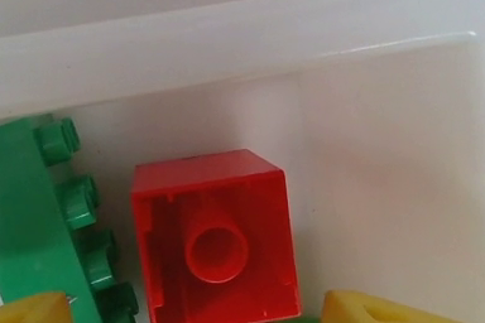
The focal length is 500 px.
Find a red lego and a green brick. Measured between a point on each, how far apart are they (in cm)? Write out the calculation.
Red lego: pixel (210, 212), depth ≈ 10.7 cm
Green brick: pixel (30, 210), depth ≈ 10.9 cm
Offset across the image ≈ 3.9 cm
Depth offset = 10.9 - 10.7 = 0.2 cm
Distance = √(offset across the image² + depth offset²) = √(3.9² + 0.2²) = 3.9 cm
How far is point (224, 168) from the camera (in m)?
0.116
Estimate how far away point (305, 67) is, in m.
0.139
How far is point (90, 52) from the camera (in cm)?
13.5
